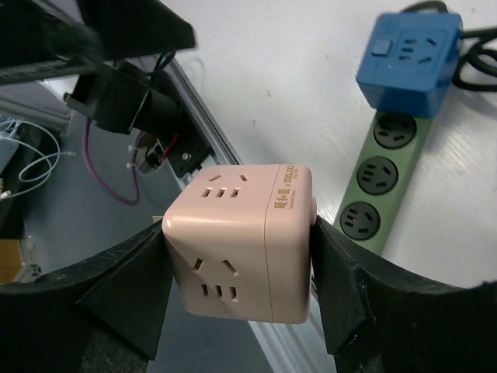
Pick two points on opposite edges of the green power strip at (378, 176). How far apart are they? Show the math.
Physical span ≈ 4.9 cm
Endpoints: (355, 168), (406, 187)
Span in pixels = √((406 - 355)² + (187 - 168)²) = 54 px
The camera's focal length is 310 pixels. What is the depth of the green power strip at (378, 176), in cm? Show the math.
Depth = focal length · physical span / span in pixels = 310 · 4.9 / 54 = 28.1 cm
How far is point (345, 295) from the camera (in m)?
0.088
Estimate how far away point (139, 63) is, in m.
0.566
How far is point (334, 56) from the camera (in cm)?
35.8
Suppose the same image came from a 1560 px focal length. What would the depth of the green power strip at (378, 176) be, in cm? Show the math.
Depth = focal length · physical span / span in pixels = 1560 · 4.9 / 54 = 141.6 cm
